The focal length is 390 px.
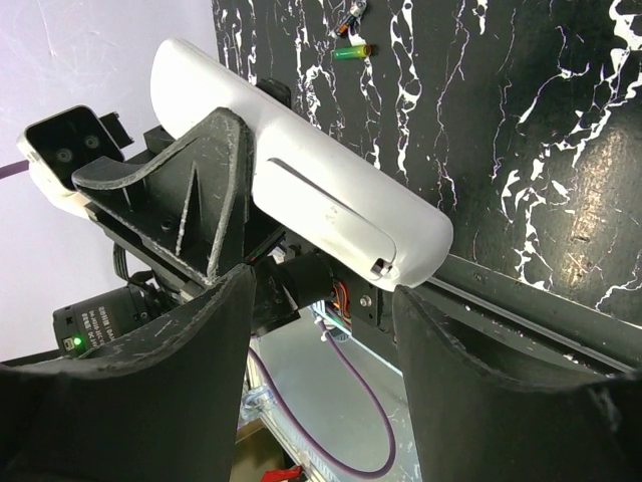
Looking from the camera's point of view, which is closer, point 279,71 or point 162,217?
point 162,217

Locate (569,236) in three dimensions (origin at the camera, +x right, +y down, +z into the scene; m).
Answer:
(0.165, -0.006, 0.264)

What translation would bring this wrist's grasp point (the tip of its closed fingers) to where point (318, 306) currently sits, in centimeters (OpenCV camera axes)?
(-0.8, 6.9, 41.6)

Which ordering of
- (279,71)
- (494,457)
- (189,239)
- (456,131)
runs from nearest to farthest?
(494,457)
(189,239)
(456,131)
(279,71)

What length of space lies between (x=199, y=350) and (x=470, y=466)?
0.203 ft

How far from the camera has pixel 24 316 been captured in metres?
0.590

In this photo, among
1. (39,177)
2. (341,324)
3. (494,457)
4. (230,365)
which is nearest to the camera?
(494,457)

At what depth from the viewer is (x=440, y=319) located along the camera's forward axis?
108 millimetres

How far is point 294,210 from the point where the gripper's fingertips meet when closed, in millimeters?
35

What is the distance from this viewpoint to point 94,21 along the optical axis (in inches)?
20.55

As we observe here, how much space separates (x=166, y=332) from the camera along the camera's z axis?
92mm

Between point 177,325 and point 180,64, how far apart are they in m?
0.111

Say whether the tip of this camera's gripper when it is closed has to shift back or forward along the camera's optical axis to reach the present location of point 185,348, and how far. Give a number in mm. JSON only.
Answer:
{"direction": "back", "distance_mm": 66}

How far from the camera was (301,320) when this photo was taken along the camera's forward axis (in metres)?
0.629

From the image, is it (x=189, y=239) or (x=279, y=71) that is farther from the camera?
(x=279, y=71)

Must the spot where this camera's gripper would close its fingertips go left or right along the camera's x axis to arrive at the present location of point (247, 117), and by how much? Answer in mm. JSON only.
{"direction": "left", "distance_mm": 27}

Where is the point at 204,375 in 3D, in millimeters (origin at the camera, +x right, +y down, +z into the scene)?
(-26, 28, 84)

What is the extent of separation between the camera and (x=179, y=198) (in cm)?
18.4

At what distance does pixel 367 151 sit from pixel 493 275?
0.170 meters

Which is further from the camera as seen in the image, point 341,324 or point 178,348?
point 341,324

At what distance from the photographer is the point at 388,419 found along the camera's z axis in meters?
0.500

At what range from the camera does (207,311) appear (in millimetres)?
101

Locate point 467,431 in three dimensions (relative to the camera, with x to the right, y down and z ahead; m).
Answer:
(0.029, 0.038, 0.080)

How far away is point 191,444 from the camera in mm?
75

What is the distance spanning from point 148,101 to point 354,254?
56.5cm

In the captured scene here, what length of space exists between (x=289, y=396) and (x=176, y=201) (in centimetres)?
65.9

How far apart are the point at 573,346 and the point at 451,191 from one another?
0.492ft
